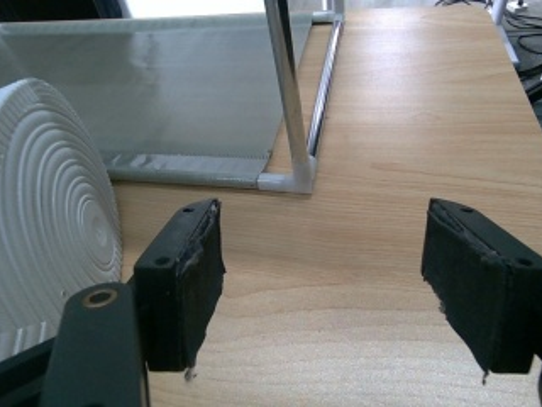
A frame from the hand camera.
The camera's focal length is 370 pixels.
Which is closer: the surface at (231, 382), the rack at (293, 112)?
surface at (231, 382)
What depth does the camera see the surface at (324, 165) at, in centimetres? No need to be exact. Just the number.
25
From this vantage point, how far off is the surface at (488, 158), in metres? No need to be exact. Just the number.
0.24
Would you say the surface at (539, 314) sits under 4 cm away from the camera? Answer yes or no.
No.
